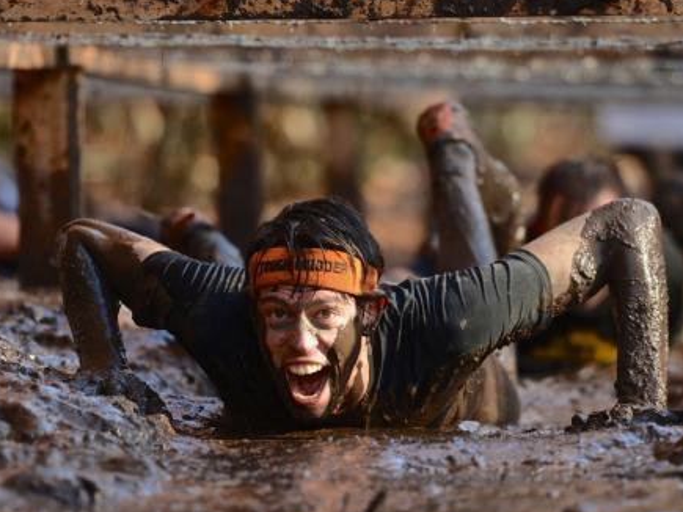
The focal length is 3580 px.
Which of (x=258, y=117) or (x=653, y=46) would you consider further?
(x=258, y=117)

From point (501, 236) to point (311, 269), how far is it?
14.6 feet

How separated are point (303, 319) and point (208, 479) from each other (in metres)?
1.41

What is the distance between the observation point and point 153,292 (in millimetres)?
10200

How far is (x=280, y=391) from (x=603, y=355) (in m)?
6.07

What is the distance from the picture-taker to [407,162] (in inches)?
1465

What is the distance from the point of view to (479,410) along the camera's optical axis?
1089cm

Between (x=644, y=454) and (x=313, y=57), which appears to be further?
(x=313, y=57)

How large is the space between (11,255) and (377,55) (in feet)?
8.19

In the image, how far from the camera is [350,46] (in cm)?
1377

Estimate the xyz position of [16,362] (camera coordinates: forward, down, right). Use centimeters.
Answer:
(1014, 30, -92)

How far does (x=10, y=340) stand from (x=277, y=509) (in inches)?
175

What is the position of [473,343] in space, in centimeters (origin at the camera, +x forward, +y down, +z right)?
(976, 24, 36)

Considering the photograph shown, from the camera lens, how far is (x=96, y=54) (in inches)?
617

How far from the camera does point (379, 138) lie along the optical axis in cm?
3600

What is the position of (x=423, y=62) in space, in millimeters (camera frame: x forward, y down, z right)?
(20746, -1123, 473)

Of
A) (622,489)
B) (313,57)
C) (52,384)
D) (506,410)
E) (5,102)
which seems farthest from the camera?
(5,102)

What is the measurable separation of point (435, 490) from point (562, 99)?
1582cm

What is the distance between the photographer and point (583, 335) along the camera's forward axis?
1588 cm

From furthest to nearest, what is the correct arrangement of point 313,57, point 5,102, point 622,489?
point 5,102 > point 313,57 > point 622,489

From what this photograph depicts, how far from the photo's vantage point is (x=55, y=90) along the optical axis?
15.3m

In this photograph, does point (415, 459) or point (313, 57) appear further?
point (313, 57)

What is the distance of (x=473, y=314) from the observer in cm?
975
